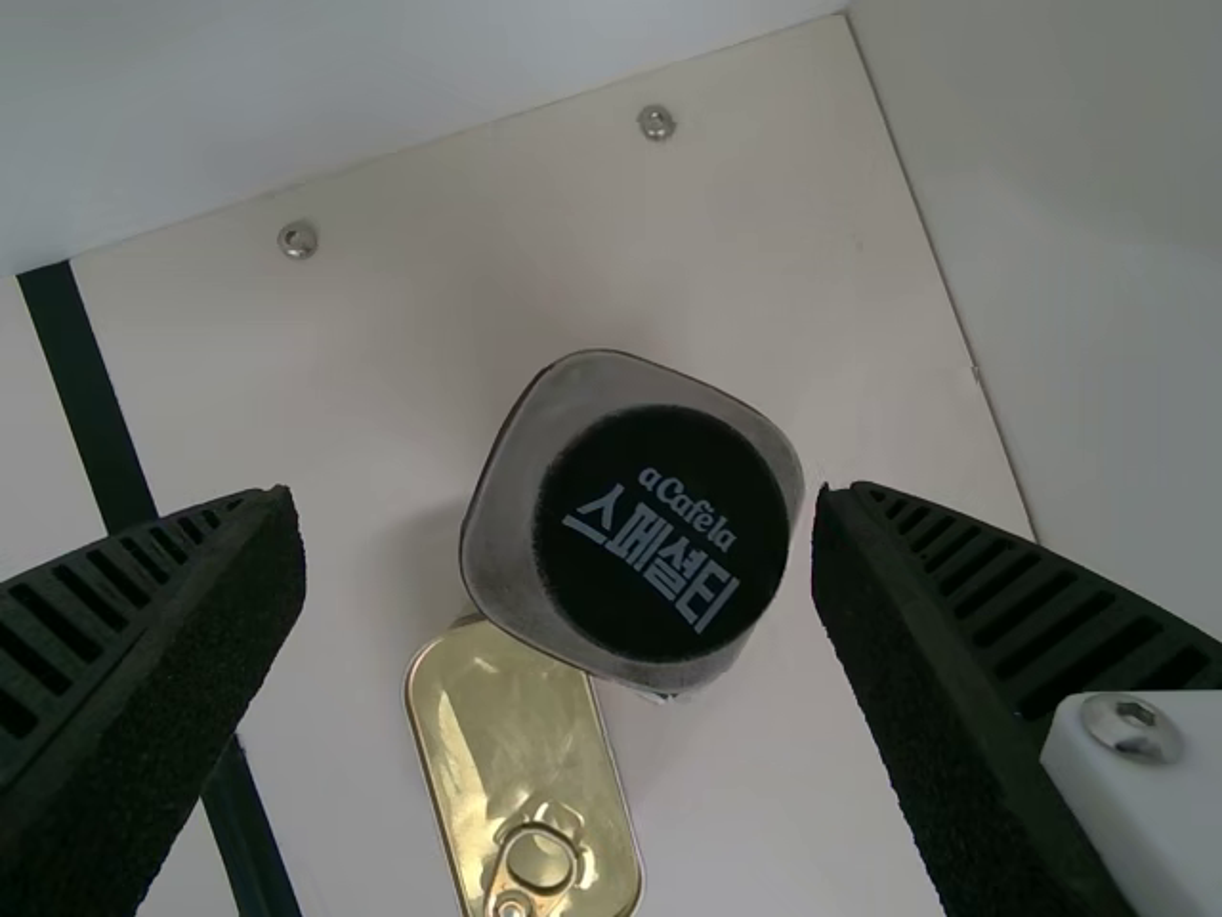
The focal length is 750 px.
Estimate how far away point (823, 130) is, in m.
0.28
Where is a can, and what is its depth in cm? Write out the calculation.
Pixel: (506, 725)
Opposite edges: (431, 800), (610, 750)
Size in pixels = √((610 - 431)² + (800 - 750)²) = 186 px
Physical size ≈ 5.5 cm
Depth = focal length · physical size / size in pixels = 750 · 5.5 / 186 = 22.2 cm
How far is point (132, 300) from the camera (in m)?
0.27
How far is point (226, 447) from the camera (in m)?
0.27
